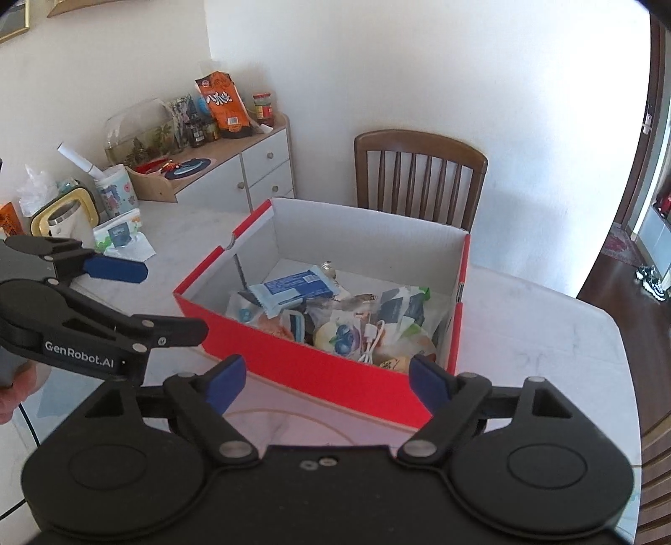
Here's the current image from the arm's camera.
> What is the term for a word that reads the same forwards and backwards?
A palindrome
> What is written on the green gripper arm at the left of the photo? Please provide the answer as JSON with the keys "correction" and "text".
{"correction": "The gripper arm is black, not green.", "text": "GenrobotAI"}
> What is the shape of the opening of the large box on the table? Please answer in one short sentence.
The opening of the box is rectangular.
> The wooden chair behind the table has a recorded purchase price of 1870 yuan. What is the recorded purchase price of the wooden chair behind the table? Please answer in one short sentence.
The recorded purchase price of the chair is 1870 yuan.
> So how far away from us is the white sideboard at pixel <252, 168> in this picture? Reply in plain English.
In camera coordinates, the white sideboard at pixel <252, 168> has a depth of 89.6 centimeters.
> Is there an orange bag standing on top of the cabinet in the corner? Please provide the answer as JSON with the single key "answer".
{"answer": "yes"}
